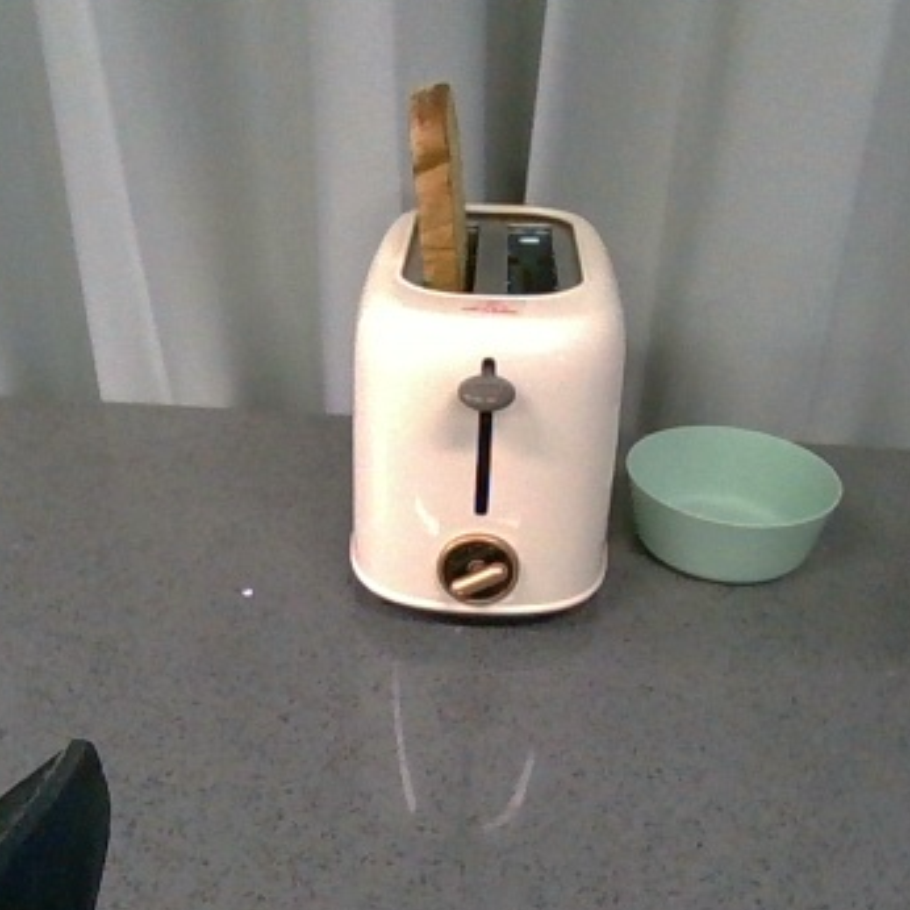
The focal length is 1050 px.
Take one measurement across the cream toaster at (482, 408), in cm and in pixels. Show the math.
Actual size ≈ 12.4 cm
Opposite edges: (353, 403), (615, 415)
Size in pixels = √((615 − 353)² + (415 − 403)²) = 262 px
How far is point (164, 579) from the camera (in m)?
0.584
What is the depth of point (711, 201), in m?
0.674
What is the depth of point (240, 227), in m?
0.728
